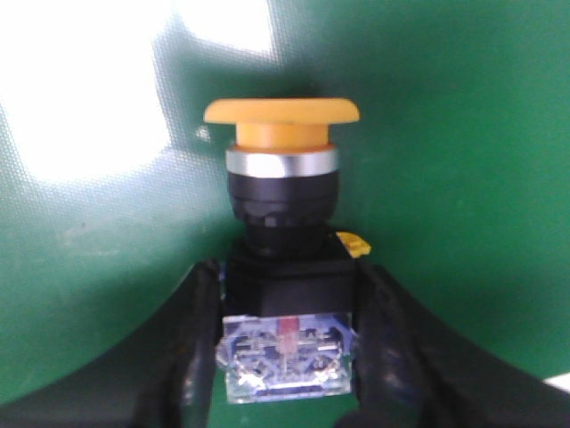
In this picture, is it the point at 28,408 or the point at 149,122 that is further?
the point at 149,122

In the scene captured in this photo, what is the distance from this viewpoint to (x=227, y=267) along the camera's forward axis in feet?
0.383

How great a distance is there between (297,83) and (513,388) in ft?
0.312

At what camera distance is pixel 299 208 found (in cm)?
10.9

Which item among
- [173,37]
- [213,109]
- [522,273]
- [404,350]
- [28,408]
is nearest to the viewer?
[28,408]

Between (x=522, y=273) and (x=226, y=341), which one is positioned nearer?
(x=226, y=341)

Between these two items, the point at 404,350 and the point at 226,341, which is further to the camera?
the point at 226,341

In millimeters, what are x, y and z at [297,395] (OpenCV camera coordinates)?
(3, 55, 121)

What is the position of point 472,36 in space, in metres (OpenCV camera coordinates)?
(0.055, -0.047, 0.130)

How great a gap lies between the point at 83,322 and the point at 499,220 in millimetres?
139

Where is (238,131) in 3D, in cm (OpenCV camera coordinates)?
(-1.2, -1.6, 11.4)

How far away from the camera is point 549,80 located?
0.442 feet

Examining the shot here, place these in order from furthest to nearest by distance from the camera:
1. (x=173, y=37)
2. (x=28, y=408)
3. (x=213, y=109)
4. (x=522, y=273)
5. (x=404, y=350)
(x=522, y=273) > (x=173, y=37) > (x=213, y=109) > (x=404, y=350) > (x=28, y=408)

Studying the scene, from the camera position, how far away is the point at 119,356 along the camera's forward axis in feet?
0.259

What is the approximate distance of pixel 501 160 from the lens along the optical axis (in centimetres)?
13.9

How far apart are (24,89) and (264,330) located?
0.317ft

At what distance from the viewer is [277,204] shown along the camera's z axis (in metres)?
0.108

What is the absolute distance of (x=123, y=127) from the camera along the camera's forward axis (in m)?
0.131

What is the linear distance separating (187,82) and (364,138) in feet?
0.185

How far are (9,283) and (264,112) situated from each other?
0.328 feet

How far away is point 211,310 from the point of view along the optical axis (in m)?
0.104

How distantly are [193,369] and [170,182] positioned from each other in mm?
64

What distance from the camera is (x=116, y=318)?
143mm
